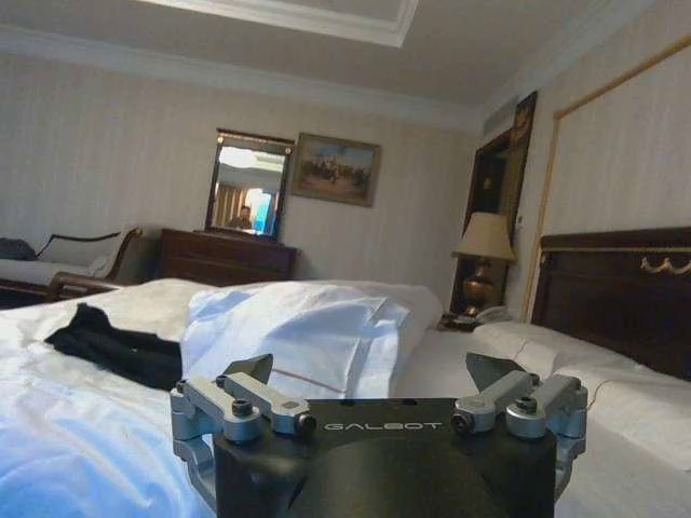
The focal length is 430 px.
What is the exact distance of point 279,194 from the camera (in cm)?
406.0

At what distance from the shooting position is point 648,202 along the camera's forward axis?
1.75 metres

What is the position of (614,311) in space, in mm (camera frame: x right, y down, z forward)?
(1143, 203, 1799)

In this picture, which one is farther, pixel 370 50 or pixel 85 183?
pixel 85 183

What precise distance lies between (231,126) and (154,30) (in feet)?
3.15

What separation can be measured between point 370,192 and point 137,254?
2.14 meters

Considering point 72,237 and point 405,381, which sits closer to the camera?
point 405,381

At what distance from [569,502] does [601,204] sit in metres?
1.78

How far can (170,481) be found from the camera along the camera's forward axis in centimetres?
55.3

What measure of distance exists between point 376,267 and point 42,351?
3437mm

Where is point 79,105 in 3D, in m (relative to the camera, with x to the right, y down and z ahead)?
(-2.495, -1.485, 3.969)

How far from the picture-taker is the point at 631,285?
1.73 m

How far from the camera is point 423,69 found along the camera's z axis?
347.6 centimetres

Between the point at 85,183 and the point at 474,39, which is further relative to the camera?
the point at 85,183

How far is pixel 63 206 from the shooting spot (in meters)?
3.99

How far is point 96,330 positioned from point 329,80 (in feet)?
11.85

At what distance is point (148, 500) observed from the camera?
533 millimetres

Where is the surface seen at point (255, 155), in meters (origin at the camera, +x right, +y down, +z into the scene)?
(-0.857, -1.020, 4.031)

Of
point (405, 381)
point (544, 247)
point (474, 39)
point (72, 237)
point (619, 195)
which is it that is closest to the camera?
point (405, 381)

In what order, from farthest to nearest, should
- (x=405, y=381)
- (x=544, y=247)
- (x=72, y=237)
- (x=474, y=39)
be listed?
1. (x=72, y=237)
2. (x=474, y=39)
3. (x=544, y=247)
4. (x=405, y=381)

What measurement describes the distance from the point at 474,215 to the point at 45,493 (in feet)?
9.16

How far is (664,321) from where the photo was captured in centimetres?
153.2

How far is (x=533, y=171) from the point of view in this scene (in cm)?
285.4
